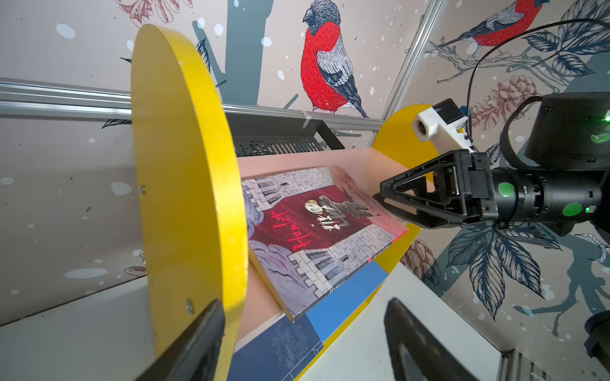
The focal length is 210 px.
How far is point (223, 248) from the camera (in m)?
0.09
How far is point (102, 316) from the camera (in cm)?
45.0
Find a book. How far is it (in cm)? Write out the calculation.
Position in the image: (320, 228)
Endpoints: (271, 175), (350, 275)
Apparent size = √((350 − 271)² + (275 − 175)²) = 127 px
True size ≈ 14.0 cm
Distance = focal length × true size ÷ apparent size = 210 × 14.0 ÷ 127 = 23.1 cm
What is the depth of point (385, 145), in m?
0.54
